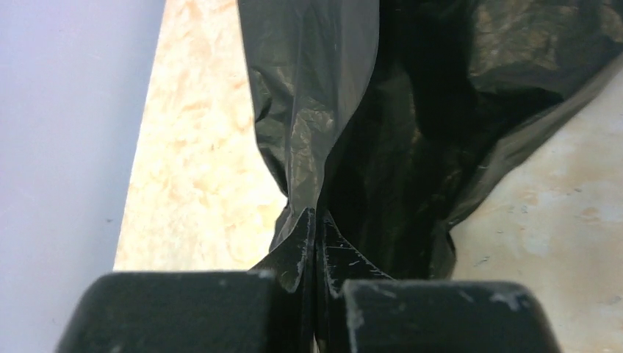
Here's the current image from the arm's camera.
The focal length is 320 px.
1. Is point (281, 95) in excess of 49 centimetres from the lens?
nope
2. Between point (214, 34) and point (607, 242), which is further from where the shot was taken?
point (214, 34)
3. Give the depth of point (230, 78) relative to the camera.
approx. 39.9 centimetres
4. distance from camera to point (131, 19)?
approx. 55.8 centimetres
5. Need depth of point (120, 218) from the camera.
approx. 55.1 centimetres
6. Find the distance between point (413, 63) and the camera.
approx. 19.1 centimetres
